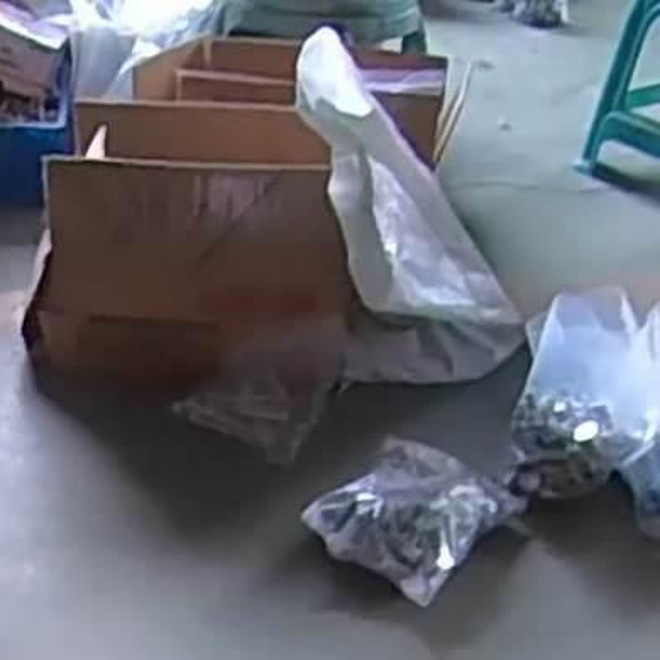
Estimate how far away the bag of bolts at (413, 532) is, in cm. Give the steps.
Opposite edges: (344, 561), (450, 455)
Actual size ≈ 14.4 cm
Apparent size = sqrt((450 - 344)^2 + (561 - 455)^2) = 150 px
Focal length ≈ 1220 px
Distance from the camera = focal length * actual size / apparent size = 1220 * 14.4 / 150 = 117.1 cm
